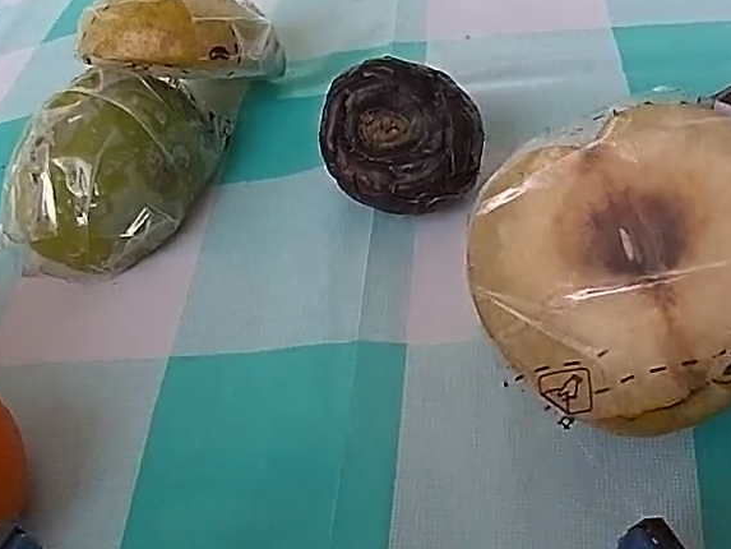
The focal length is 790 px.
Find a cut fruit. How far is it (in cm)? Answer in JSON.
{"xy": [635, 258], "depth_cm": 10.6}
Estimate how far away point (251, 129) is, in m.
0.23
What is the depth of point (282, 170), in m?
0.21
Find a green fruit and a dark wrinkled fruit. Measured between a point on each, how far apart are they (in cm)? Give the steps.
Green fruit: pixel (119, 155), depth ≈ 19.1 cm
Dark wrinkled fruit: pixel (402, 132), depth ≈ 17.6 cm
Offset in the image plane ≈ 7.0 cm
Depth offset = 19.1 - 17.6 = 1.5 cm
Straight-line distance = √(offset in the image plane² + depth offset²) = √(7.0² + 1.5²) = 7.2 cm
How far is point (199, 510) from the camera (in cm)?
15.4
